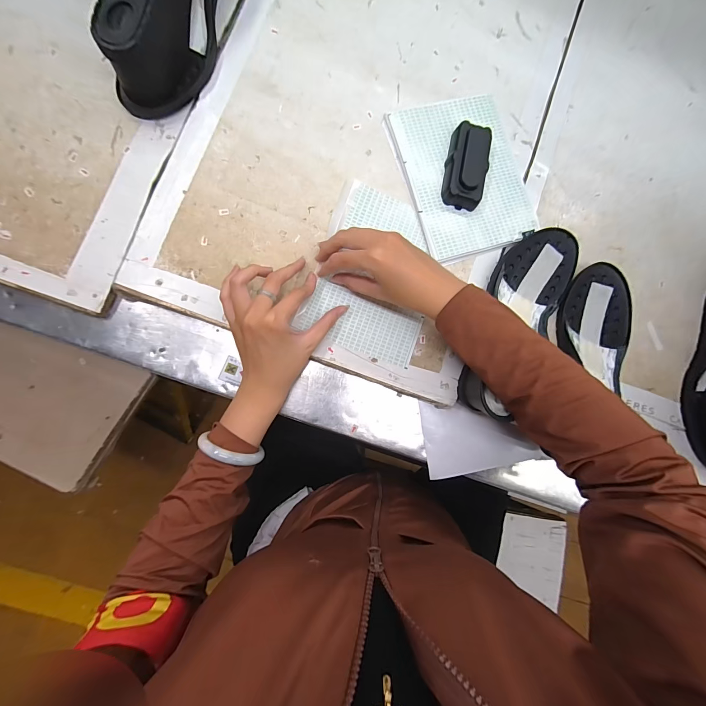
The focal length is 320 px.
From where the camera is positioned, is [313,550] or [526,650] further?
[313,550]

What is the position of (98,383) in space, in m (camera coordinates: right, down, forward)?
(-0.471, 0.057, 0.593)

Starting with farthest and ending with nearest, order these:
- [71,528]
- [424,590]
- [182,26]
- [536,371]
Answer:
[71,528], [182,26], [536,371], [424,590]

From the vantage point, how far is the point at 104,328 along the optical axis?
0.382 metres

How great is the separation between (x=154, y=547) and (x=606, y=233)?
665 mm

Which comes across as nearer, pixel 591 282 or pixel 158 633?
pixel 158 633

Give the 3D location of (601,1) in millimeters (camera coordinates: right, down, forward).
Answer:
(371, -527, 479)

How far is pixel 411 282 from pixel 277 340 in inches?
5.78

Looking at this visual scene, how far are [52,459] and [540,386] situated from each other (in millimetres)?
778

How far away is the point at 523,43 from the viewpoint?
45.9cm

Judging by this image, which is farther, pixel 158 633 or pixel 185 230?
pixel 185 230

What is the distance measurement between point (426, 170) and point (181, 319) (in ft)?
1.195

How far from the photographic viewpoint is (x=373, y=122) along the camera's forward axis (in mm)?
421

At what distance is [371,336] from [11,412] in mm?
662

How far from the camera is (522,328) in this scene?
1.005ft

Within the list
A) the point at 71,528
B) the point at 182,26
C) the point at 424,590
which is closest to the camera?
the point at 424,590

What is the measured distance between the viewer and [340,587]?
0.698 ft

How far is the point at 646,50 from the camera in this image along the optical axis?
0.476 m

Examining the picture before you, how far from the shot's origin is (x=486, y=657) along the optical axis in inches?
7.27

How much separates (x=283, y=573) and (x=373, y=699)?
85 mm

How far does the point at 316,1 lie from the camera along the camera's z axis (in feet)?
1.408

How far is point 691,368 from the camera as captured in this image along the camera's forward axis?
0.437 metres

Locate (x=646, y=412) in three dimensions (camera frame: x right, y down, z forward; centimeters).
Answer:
(38.9, 7.9, 42.4)
